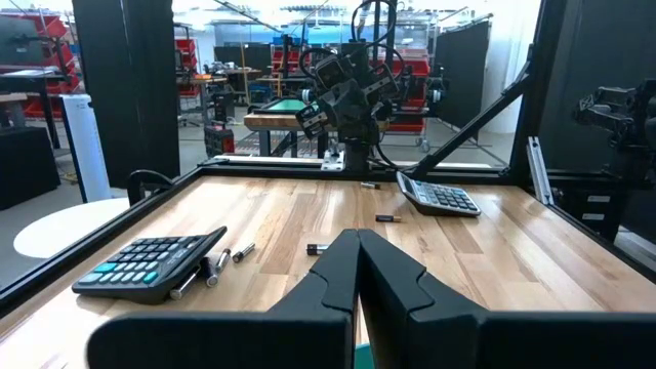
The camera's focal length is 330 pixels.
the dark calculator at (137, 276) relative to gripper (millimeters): left by 224 / down by 161 / forward by 212
